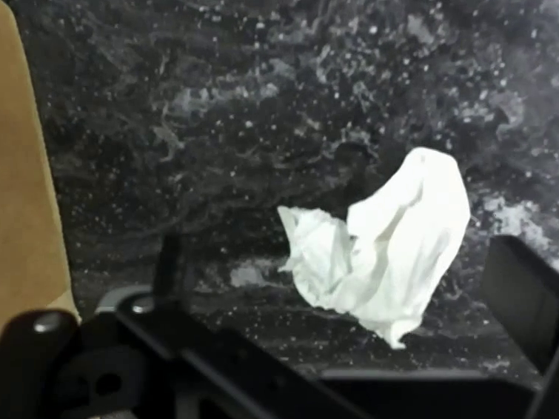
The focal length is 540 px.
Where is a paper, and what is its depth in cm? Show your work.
Location: (369, 262)
Edge pixels: (327, 308), (404, 160)
Apparent size = sqrt((404 - 327)^2 + (308 - 160)^2) = 167 px
Real size ≈ 5.3 cm
Depth = focal length * real size / apparent size = 540 * 5.3 / 167 = 17.1 cm
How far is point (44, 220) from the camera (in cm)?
22.0
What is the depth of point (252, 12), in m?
0.19
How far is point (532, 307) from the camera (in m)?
0.14
